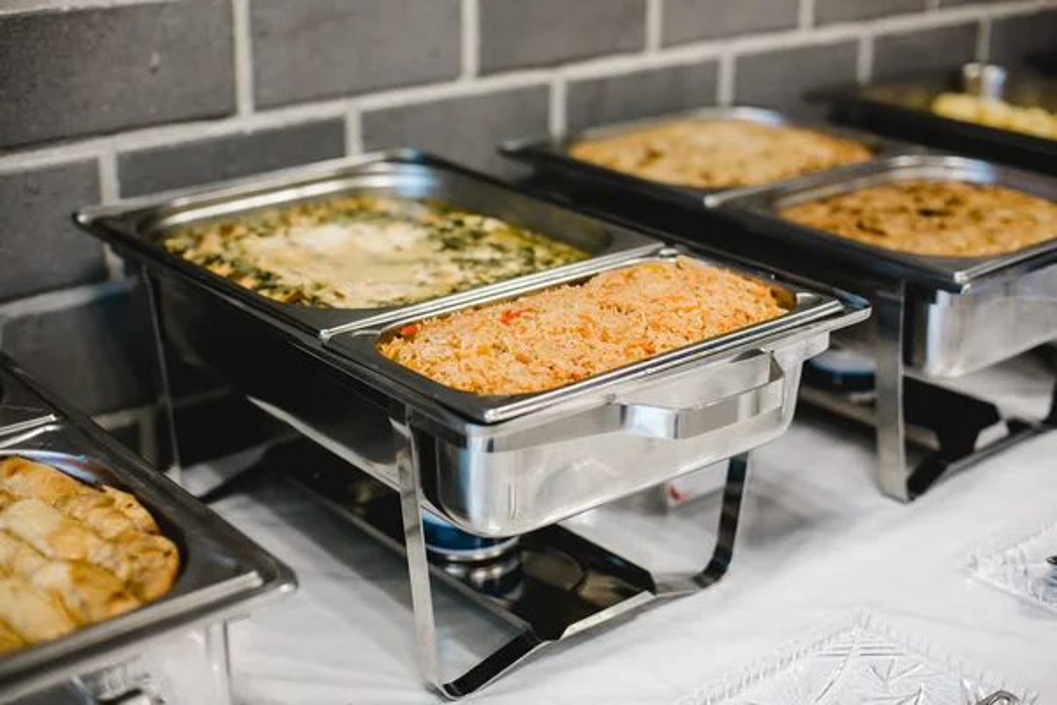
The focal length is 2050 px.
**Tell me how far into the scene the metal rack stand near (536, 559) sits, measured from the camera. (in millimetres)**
1786 millimetres

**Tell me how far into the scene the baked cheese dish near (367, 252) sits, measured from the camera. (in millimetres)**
1852 millimetres

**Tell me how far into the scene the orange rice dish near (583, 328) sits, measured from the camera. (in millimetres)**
1611 millimetres

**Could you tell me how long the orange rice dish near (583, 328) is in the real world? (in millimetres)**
307 millimetres

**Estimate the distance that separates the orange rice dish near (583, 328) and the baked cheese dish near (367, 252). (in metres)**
0.315 metres

